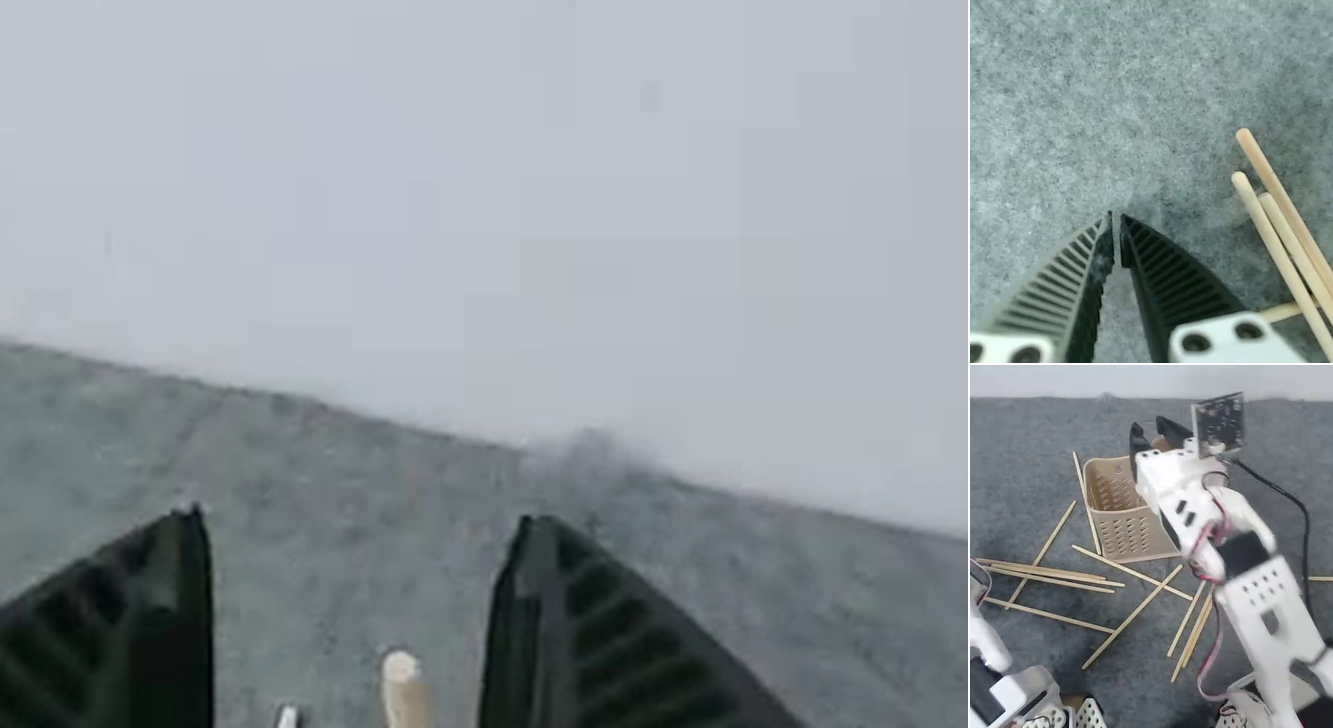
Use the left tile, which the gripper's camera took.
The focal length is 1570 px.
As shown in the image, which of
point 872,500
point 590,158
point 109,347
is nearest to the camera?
point 590,158

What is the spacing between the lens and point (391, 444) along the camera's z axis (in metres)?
0.48

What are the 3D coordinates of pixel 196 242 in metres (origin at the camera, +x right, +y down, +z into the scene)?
(-0.096, -0.040, 0.516)

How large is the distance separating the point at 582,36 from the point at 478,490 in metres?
0.14

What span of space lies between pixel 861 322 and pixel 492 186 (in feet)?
0.36

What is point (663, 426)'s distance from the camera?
50.4cm

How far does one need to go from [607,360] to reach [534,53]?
10.8cm

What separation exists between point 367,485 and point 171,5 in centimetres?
15.5

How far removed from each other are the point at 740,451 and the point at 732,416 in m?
0.01

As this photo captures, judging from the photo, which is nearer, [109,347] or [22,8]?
[22,8]

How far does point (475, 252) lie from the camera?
0.48m

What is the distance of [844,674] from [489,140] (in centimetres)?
17.1

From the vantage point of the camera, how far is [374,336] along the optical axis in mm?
519

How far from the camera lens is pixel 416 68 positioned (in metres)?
0.44

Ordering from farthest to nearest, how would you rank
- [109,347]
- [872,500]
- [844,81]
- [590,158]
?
[109,347] > [872,500] > [590,158] > [844,81]

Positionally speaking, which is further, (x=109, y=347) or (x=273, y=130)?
(x=109, y=347)

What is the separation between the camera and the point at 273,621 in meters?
0.43

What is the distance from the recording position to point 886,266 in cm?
43.7

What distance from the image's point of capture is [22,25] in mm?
481

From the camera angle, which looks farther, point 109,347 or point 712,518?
point 109,347

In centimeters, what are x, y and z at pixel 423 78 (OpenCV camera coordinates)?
(-1.7, -8.2, 44.4)

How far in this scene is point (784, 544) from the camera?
1.446 ft

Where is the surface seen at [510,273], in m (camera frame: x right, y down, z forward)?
(0.008, -0.028, 0.483)
